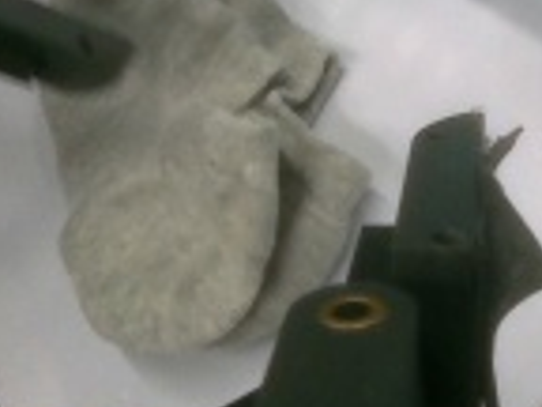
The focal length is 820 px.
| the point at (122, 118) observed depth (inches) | 10 |
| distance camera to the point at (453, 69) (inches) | 8 |
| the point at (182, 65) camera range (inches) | 9 |
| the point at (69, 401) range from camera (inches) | 9 |
